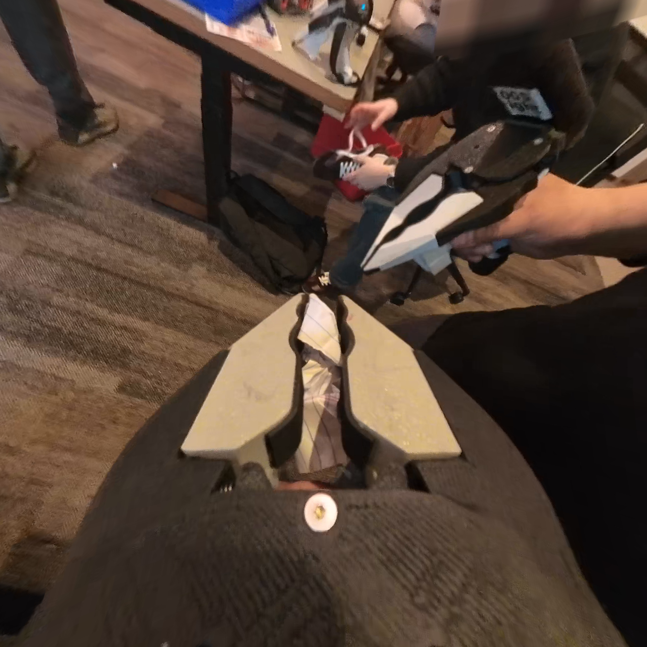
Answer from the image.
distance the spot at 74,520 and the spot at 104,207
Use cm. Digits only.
109.4
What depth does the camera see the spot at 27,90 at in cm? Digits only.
122.2
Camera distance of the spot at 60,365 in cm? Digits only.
84.4
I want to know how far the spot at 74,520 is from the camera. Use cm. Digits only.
71.4
